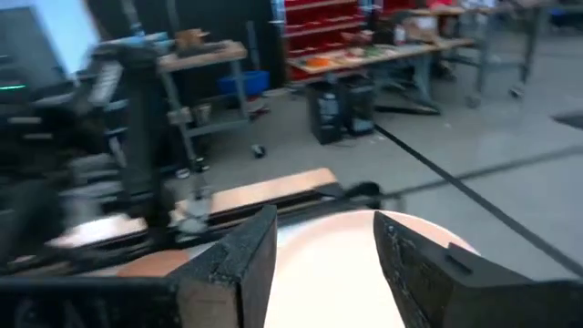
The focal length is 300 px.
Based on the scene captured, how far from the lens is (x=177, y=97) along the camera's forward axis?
2467mm

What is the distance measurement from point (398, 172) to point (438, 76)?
7.481 ft

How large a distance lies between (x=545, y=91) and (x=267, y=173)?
309.1cm

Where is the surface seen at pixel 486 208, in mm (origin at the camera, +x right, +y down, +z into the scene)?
(1167, 257, 1754)

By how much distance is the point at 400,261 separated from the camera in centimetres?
8.2

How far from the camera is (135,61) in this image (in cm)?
52.5

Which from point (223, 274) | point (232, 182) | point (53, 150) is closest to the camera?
point (223, 274)

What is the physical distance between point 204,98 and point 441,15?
106.81 inches

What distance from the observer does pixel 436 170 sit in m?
2.158

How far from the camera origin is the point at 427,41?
3004mm

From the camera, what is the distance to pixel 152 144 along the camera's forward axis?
21.14 inches

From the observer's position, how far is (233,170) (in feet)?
8.519

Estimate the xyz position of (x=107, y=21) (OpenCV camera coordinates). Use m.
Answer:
(-1.969, -1.527, 3.092)

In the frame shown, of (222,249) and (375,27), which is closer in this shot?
(222,249)

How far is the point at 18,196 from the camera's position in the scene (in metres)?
0.232

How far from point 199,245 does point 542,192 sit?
2112 millimetres

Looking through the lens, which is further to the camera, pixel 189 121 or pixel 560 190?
pixel 189 121

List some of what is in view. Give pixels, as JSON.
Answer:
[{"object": "peach plate", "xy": [337, 273]}]
